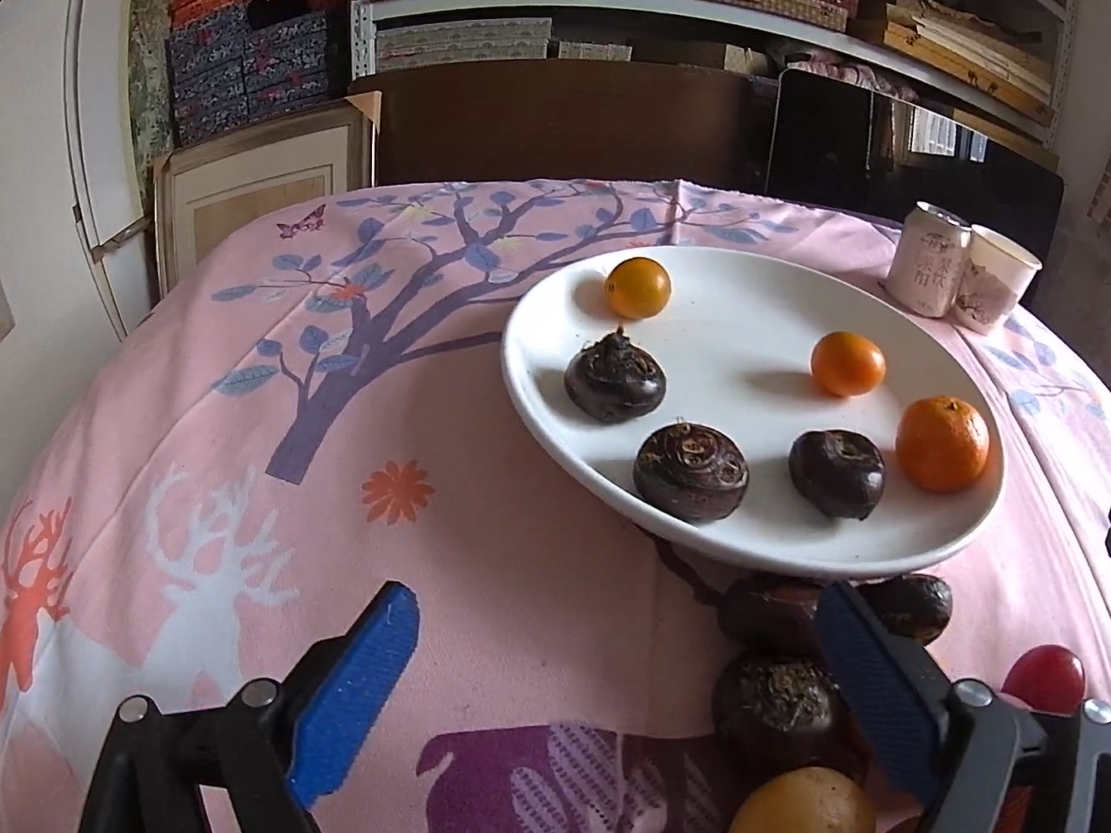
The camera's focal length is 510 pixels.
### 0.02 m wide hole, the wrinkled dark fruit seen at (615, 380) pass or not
No.

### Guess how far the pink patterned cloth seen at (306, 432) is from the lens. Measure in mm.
215 mm.

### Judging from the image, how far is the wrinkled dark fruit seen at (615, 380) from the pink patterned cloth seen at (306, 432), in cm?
15.1 cm.

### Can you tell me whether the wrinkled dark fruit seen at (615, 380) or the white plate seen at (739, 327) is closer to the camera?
The wrinkled dark fruit.

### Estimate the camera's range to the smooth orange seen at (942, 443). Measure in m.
0.187 m.

